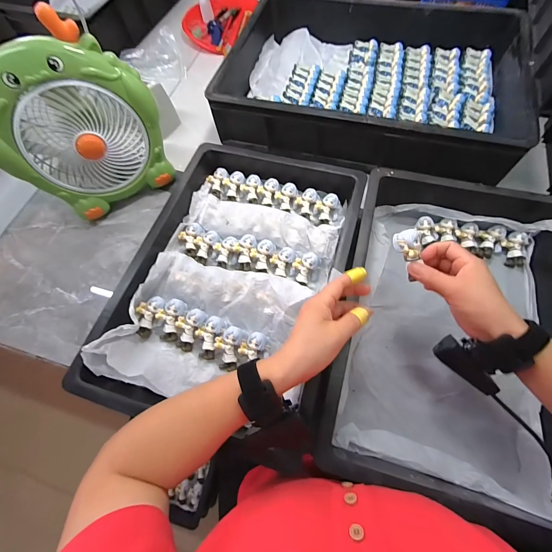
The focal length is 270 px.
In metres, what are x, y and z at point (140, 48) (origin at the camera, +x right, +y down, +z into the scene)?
(-0.369, -0.624, 0.762)

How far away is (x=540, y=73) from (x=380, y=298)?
678 mm

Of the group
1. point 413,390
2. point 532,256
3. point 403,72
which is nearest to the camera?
point 413,390

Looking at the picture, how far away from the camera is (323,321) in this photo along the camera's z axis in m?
0.275

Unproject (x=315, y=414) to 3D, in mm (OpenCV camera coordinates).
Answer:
(47, 162, 319)

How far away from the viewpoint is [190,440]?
0.269 meters

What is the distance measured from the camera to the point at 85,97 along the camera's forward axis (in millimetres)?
426

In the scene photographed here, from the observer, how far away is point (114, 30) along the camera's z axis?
753 mm

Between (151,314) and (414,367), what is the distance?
41.2 centimetres

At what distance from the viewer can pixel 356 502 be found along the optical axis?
0.248 metres

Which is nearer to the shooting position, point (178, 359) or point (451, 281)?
point (451, 281)

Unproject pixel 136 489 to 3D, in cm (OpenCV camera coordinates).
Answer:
(-12.7, 19.7, 25.7)

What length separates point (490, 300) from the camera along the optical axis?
27.8 centimetres

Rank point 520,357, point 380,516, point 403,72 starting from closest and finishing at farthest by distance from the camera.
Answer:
point 380,516 < point 520,357 < point 403,72

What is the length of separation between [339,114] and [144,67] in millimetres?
617

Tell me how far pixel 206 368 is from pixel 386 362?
0.885ft

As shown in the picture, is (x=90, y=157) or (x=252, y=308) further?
(x=90, y=157)

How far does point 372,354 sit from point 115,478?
1.122 feet

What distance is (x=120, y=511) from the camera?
23.8cm

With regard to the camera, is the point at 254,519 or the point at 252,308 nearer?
the point at 254,519

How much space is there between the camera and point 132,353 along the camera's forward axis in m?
0.407

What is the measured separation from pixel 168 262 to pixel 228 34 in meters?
0.777

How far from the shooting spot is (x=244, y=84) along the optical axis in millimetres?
640
